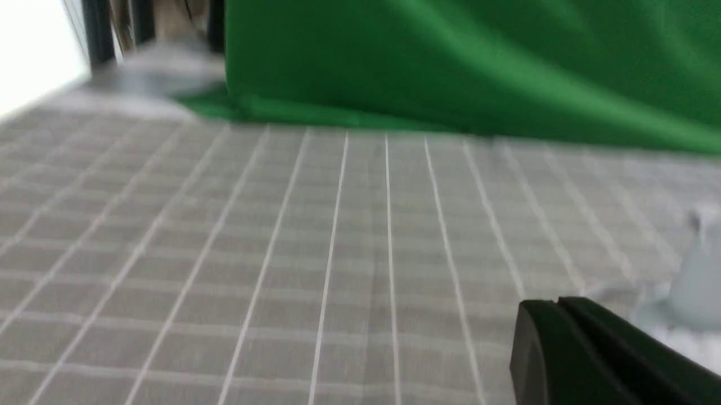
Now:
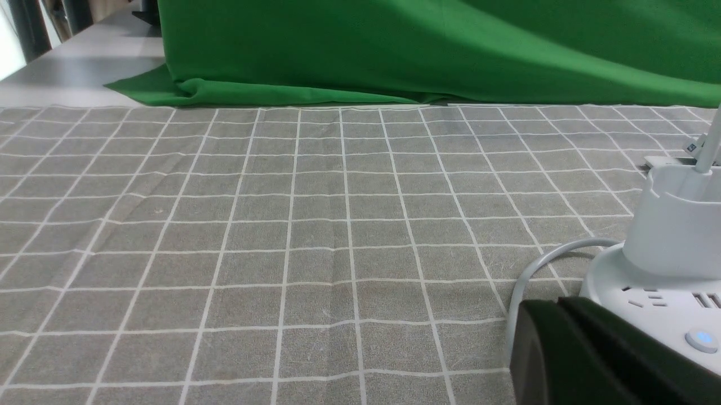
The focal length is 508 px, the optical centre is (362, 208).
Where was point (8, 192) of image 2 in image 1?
[66, 188]
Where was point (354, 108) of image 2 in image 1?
[400, 134]
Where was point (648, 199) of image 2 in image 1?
[700, 246]
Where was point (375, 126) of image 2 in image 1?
[419, 154]
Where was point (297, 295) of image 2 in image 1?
[337, 306]
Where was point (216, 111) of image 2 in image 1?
[268, 127]
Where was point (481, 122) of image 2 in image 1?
[526, 158]
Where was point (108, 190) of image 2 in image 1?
[162, 192]
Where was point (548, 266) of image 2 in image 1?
hidden
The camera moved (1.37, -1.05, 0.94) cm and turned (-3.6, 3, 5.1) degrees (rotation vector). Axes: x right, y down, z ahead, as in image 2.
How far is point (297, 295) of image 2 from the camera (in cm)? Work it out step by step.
Same point in image 1: (337, 306)
Lens distortion: small
Corrected for the turn = (337, 306) rotated by (3.6, -3, -5.1) degrees = (318, 277)
Shift in x = 318 − 297 = 21 px
Pixels from centre = 318 − 362 = -44 px
Depth = (focal length × move right − pixels from centre × move ahead) ÷ shift = (508 × 1.37 − (-44) × 0.94) ÷ 21 = (695.96 − (-41.36)) ÷ 21 = 737.32 ÷ 21 = 35.1 cm
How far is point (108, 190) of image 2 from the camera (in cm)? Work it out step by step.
Same point in image 1: (162, 192)
Lens distortion: small
Corrected for the turn = (162, 192) rotated by (3.6, -3, -5.1) degrees = (128, 179)
Shift in x = 128 − 108 = 20 px
Pixels from centre = 128 − 362 = -234 px
Depth = (focal length × move right − pixels from centre × move ahead) ÷ shift = (508 × 1.37 − (-234) × 0.94) ÷ 20 = (695.96 − (-219.96)) ÷ 20 = 915.92 ÷ 20 = 45.8 cm
